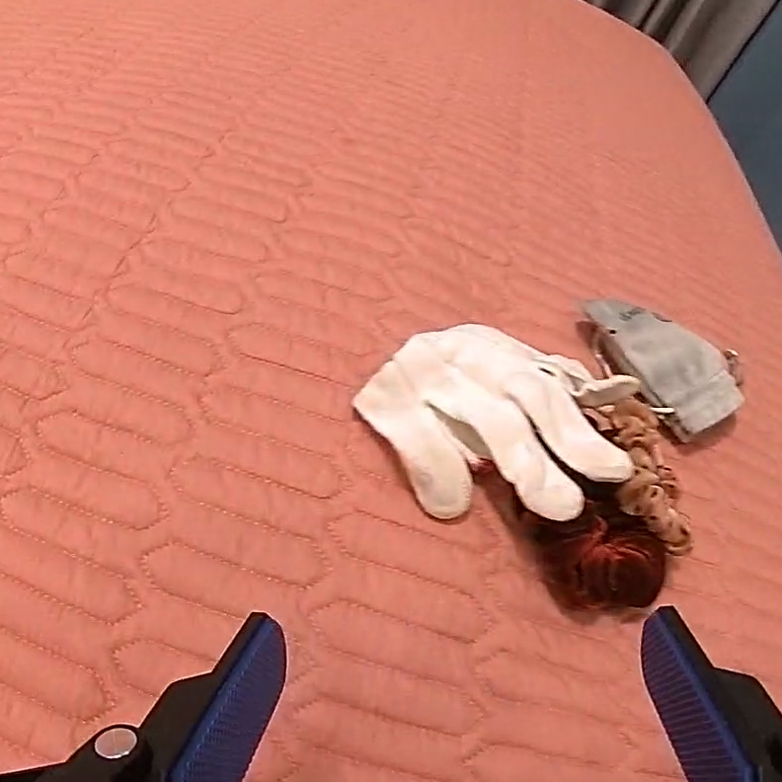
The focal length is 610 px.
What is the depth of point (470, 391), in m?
0.248
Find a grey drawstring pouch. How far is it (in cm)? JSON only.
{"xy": [684, 376], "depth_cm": 31.6}
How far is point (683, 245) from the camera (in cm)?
45.0
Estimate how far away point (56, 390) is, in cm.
20.7
